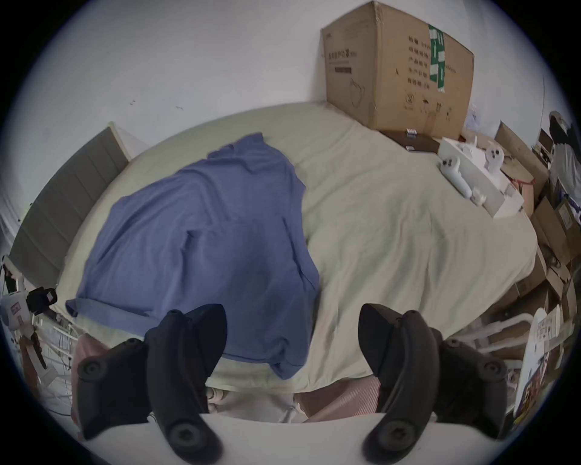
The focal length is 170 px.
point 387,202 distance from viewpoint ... 26.6 cm
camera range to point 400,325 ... 6.2 cm
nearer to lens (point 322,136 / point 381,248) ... Point 381,248
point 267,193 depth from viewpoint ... 30.5 cm
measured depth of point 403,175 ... 31.1 cm
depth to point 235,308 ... 18.5 cm
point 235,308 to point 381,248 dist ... 20.4 cm
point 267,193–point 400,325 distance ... 28.4 cm
